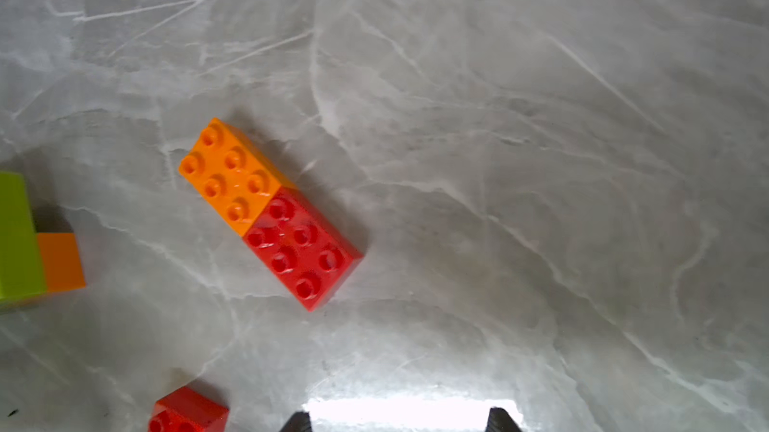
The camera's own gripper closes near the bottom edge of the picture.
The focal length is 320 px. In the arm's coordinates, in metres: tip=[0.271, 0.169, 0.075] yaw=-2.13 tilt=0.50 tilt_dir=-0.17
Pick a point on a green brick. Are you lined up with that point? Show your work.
Green brick: pixel (6, 268)
Where the gripper would land: (420, 354)
Gap right in the image ~ -0.207 m
Gap up in the image ~ 0.039 m
Image right, in the arm's axes = (cos(yaw), sin(yaw)) = (cos(-2.13), sin(-2.13)) = (-0.531, -0.848)
Image up, in the arm's axes = (-sin(yaw), cos(yaw)) = (0.848, -0.531)
Move = gap right * image right + gap up * image up = -0.207 * (-0.531, -0.848) + 0.039 * (0.848, -0.531) = (0.143, 0.155) m
New position = tip + move = (0.271, 0.169) + (0.143, 0.155) = (0.414, 0.324) m
Distance to move = sqrt(0.143**2 + 0.155**2) = 0.211 m
Lined up (within 0.02 m)? 0.211 >= 0.02, so no
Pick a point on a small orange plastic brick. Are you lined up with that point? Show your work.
Small orange plastic brick: pixel (227, 168)
Where the gripper would land: (420, 354)
Gap right in the image ~ -0.089 m
Gap up in the image ~ 0.084 m
Image right, in the arm's axes = (cos(yaw), sin(yaw)) = (cos(-2.13), sin(-2.13)) = (-0.531, -0.848)
Image up, in the arm's axes = (-sin(yaw), cos(yaw)) = (0.848, -0.531)
Move = gap right * image right + gap up * image up = -0.089 * (-0.531, -0.848) + 0.084 * (0.848, -0.531) = (0.118, 0.031) m
New position = tip + move = (0.271, 0.169) + (0.118, 0.031) = (0.389, 0.200) m
Distance to move = sqrt(0.118**2 + 0.031**2) = 0.122 m
Lined up (within 0.02 m)? 0.122 >= 0.02, so no
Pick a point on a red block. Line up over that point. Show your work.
Red block: pixel (189, 420)
Where the gripper would land: (420, 354)
Gap right in the image ~ -0.117 m
Gap up in the image ~ -0.034 m
Image right, in the arm's axes = (cos(yaw), sin(yaw)) = (cos(-2.13), sin(-2.13)) = (-0.531, -0.848)
Image up, in the arm's axes = (-sin(yaw), cos(yaw)) = (0.848, -0.531)
Move = gap right * image right + gap up * image up = -0.117 * (-0.531, -0.848) + (-0.034) * (0.848, -0.531) = (0.033, 0.117) m
New position = tip + move = (0.271, 0.169) + (0.033, 0.117) = (0.304, 0.286) m
Distance to move = sqrt(0.033**2 + 0.117**2) = 0.122 m
Lined up before the move (within 0.02 m)? 0.122 >= 0.02, so no
